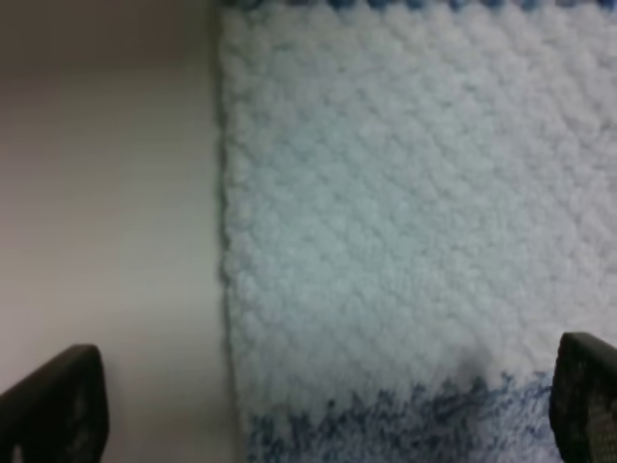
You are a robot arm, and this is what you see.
the point at (x=521, y=269) distance from the point at (x=494, y=325) (cm) ... 1.6
the point at (x=495, y=431) camera depth (cm) ... 15.5
the point at (x=447, y=343) depth from viewpoint (cm) ... 14.6
the point at (x=521, y=269) camera range (cm) ... 14.6
the point at (x=144, y=382) z distance from camera (cm) ... 14.9
the point at (x=248, y=235) observed depth (cm) ... 13.6
depth at the point at (x=494, y=325) (cm) ... 14.8
